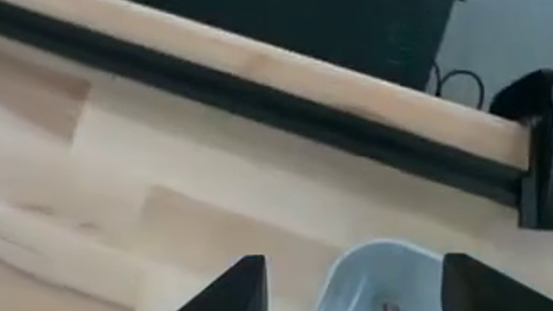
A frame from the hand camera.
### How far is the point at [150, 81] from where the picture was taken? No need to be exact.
The camera is 34 centimeters from the point at [150, 81].

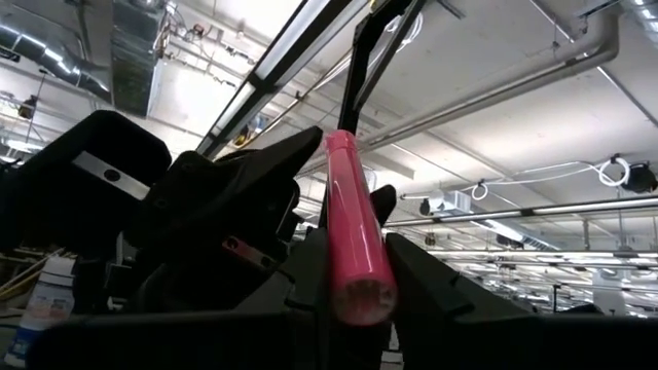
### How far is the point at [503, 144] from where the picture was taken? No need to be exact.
The camera is 340 centimeters from the point at [503, 144].

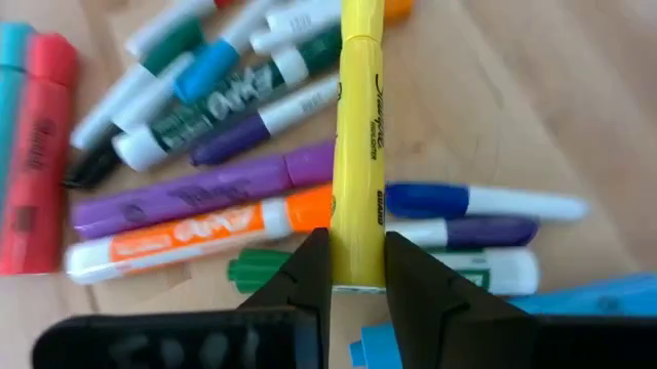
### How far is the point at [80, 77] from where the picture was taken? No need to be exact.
The camera is 18 centimeters from the point at [80, 77].

